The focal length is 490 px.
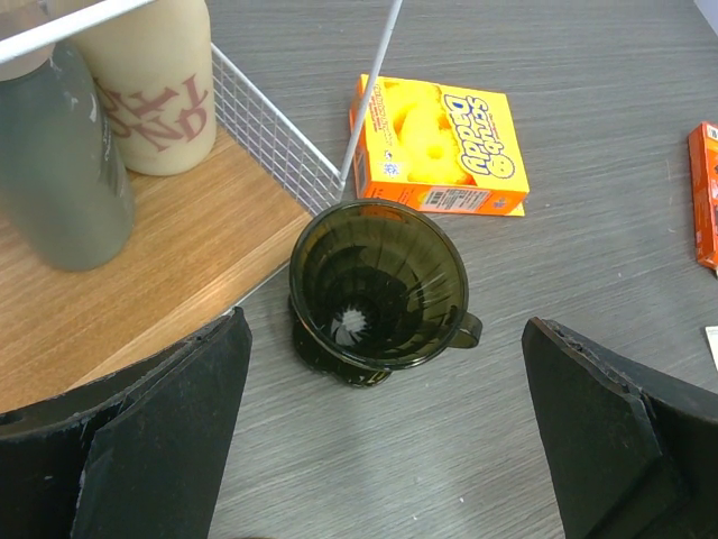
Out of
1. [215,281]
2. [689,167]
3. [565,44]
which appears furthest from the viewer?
[565,44]

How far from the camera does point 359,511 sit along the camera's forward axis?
0.303 metres

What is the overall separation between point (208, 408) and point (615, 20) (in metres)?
0.686

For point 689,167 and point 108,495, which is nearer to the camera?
point 108,495

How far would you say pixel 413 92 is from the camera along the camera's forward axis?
400mm

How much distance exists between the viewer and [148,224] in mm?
336

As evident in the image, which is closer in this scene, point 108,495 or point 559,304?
point 108,495

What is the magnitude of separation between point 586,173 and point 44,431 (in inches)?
19.48

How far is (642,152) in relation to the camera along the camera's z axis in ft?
1.636

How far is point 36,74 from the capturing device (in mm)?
203

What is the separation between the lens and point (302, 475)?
305mm

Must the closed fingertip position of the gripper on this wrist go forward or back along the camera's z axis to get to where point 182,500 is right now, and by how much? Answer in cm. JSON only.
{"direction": "back", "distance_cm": 4.4}

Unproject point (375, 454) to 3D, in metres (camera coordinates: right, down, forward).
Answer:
(0.011, 0.122, 0.319)

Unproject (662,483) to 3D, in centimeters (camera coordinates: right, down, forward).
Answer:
(4.7, 3.3, 7.1)

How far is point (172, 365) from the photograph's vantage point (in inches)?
4.16

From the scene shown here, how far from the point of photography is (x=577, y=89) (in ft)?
1.689

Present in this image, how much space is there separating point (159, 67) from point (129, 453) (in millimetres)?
237

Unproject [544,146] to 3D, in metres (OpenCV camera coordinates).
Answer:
(0.185, -0.122, 0.467)

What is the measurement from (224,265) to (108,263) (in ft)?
0.231

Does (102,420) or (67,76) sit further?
(67,76)

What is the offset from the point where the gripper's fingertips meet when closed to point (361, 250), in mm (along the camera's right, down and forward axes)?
(-7, -31, 172)

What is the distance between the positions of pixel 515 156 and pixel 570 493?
334mm

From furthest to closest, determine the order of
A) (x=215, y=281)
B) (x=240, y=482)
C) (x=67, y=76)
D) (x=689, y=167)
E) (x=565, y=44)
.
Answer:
(x=565, y=44)
(x=689, y=167)
(x=215, y=281)
(x=240, y=482)
(x=67, y=76)

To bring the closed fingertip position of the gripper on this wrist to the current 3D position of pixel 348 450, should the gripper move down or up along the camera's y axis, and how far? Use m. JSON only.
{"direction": "down", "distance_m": 0.099}

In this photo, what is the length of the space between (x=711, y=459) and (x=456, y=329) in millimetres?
216

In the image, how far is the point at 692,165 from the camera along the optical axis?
501 millimetres

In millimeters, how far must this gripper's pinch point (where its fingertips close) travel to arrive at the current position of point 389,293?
189
